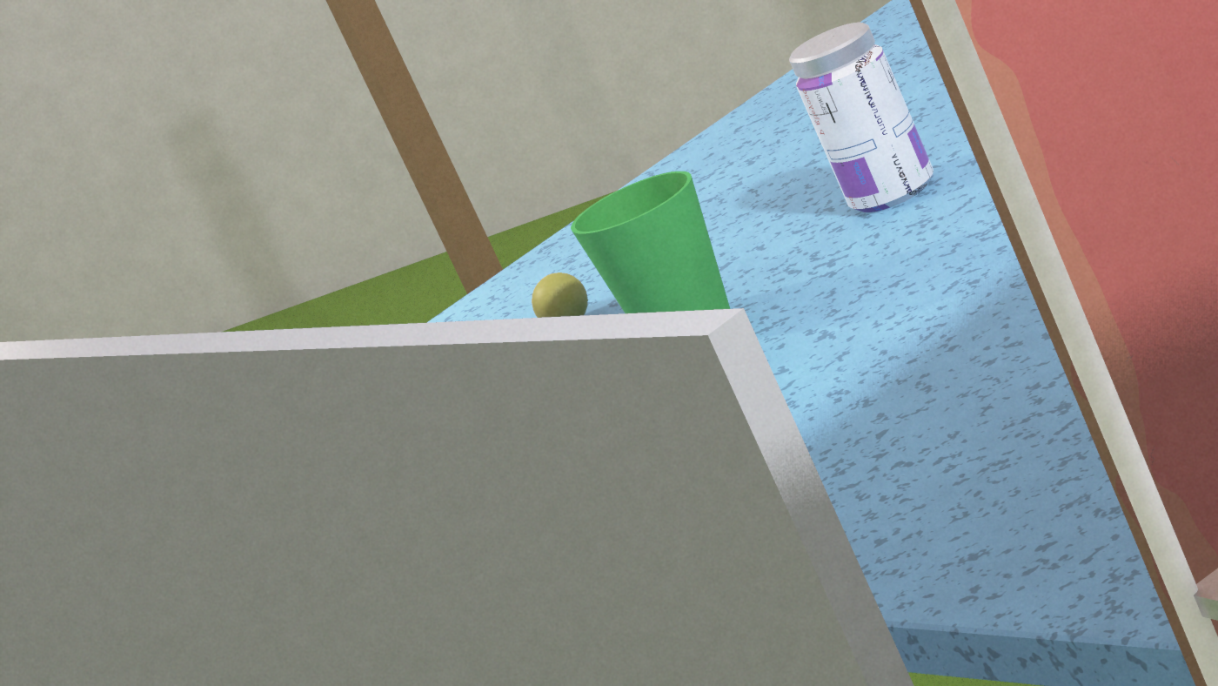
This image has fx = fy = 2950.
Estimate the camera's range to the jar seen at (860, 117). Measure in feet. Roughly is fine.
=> The jar seen at (860, 117) sits about 7 feet away.
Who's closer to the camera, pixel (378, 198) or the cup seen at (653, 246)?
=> Looks like the cup seen at (653, 246).
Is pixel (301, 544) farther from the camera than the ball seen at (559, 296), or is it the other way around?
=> I think the ball seen at (559, 296).
